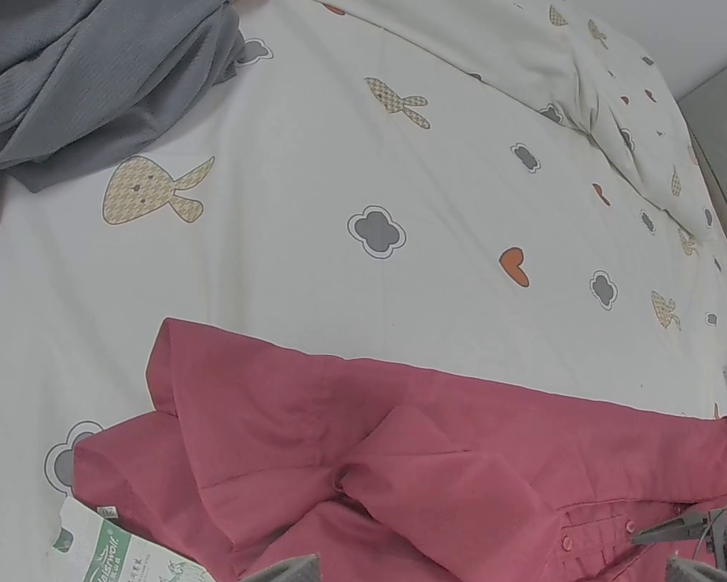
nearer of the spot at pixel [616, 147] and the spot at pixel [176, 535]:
The spot at pixel [176, 535].
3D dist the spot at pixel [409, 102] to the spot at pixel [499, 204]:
152 mm.
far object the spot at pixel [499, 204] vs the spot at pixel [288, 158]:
The spot at pixel [499, 204].
